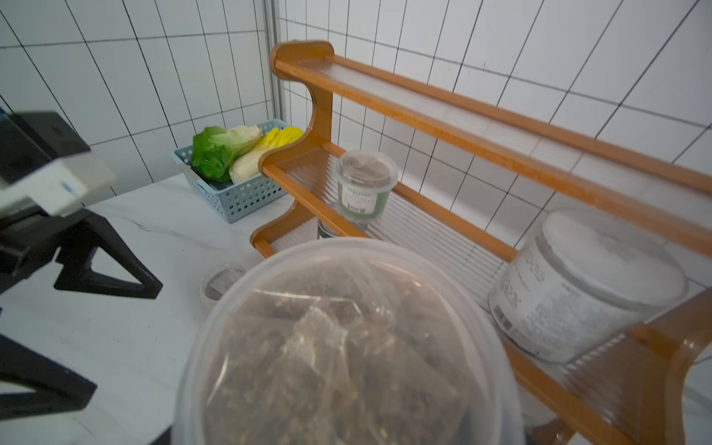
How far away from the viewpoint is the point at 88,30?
0.457 m

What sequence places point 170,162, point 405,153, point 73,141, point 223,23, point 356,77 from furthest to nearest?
point 170,162
point 223,23
point 405,153
point 356,77
point 73,141

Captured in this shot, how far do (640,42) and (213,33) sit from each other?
2.523 feet

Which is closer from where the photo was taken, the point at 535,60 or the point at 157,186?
the point at 535,60

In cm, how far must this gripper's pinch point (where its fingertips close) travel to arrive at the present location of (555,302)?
18.1

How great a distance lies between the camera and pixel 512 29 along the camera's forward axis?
35.3cm

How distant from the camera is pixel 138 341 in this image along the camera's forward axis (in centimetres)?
35.5

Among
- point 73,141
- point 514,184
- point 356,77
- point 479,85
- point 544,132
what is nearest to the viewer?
point 73,141

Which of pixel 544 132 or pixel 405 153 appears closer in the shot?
pixel 544 132

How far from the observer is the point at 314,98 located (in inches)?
15.87

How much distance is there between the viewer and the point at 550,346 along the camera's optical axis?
0.208 metres

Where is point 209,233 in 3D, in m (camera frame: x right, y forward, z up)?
(-0.281, 0.513, -0.020)

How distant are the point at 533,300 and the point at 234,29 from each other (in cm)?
80.3

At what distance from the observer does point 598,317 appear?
0.571ft

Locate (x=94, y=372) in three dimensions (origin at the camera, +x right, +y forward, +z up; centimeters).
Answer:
(-32.9, 32.5, -18.4)

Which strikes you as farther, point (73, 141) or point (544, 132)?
point (544, 132)

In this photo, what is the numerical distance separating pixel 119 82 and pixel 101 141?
0.125 meters

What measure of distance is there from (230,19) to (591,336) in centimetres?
84.2

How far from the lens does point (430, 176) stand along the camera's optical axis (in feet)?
1.764

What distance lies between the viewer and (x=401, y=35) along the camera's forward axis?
0.458 m

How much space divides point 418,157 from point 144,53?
0.621 metres

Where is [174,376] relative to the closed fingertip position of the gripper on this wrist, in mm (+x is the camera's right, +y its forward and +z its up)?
(-227, 232, -139)

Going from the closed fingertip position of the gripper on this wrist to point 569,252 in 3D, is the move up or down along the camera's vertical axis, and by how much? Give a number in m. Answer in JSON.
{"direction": "up", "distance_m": 0.031}

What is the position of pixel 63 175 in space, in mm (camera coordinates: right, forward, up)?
(-160, 140, 25)

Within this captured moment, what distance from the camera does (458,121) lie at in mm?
230

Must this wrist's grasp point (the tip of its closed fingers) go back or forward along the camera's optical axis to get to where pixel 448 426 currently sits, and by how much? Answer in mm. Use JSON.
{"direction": "back", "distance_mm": 32}

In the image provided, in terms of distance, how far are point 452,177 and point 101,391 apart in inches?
24.66
